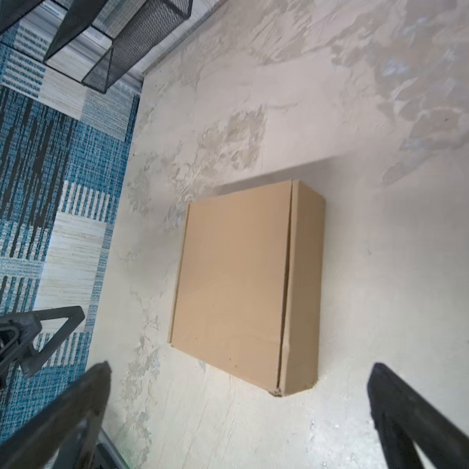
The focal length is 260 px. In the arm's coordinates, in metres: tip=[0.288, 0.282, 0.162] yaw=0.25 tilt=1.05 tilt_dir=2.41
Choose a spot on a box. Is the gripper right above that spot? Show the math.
Box: pixel (246, 308)
Where the gripper would land: (375, 354)
Error right in the picture: about -0.081 m
Error up in the picture: about 0.033 m
Picture right, in the arm's axes = (cos(yaw), sin(yaw)) = (cos(0.25), sin(0.25)) = (0.969, 0.247)
Picture up, in the arm's axes = (-sin(yaw), cos(yaw)) = (-0.247, 0.969)
Move = error right * picture right + error up * picture up = -0.081 * (0.969, 0.247) + 0.033 * (-0.247, 0.969) = (-0.087, 0.012) m
Goal = tip + move = (0.288, 0.282) + (-0.087, 0.012) = (0.201, 0.294) m
Length of the move = sqrt((-0.087)^2 + 0.012^2) = 0.088 m
Lined up (within 0.02 m)? 0.088 >= 0.02, so no
